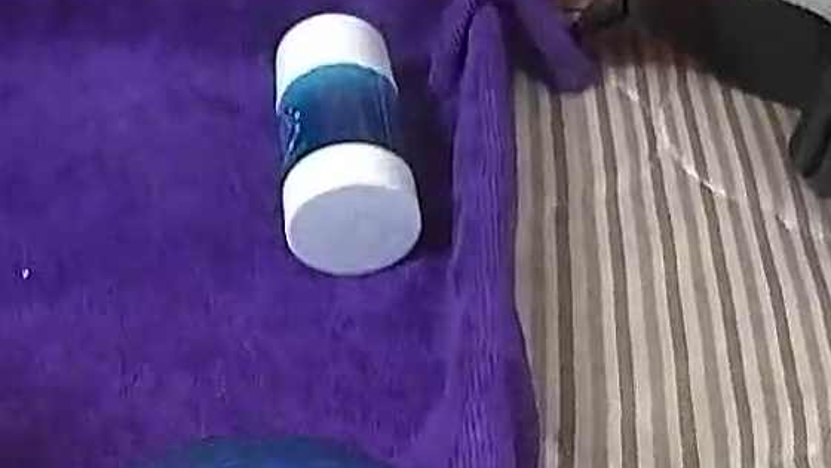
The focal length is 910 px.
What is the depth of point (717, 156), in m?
0.271
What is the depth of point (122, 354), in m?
0.243
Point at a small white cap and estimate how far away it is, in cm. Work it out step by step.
Location: (347, 198)
Edges: (284, 214), (417, 204)
Span in the image = sqrt((417 - 284)**2 + (214 - 204)**2) = 133 px
True span ~ 3.4 cm
Depth = focal length * true span / span in the image = 910 * 3.4 / 133 = 23.3 cm
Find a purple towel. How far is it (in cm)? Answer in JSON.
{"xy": [34, 278], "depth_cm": 26.5}
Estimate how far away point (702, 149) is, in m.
0.274
